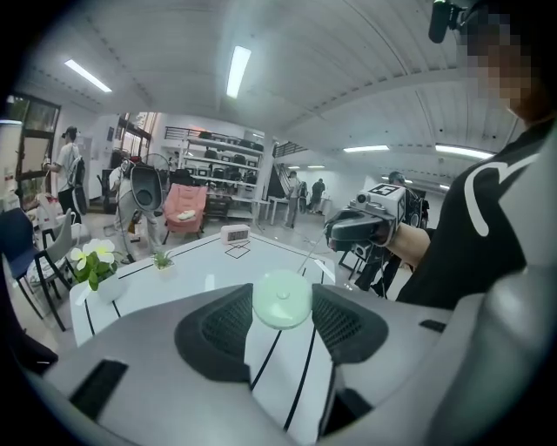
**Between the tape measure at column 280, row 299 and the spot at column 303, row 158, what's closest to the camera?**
The tape measure at column 280, row 299 is closer.

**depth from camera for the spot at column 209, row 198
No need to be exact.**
Its depth is about 2.8m.

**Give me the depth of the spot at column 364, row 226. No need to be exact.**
The spot at column 364, row 226 sits about 0.2m away.

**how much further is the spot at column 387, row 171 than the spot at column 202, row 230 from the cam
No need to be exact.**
Estimated 1.6m.

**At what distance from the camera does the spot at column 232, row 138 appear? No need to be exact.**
About 2.8m.

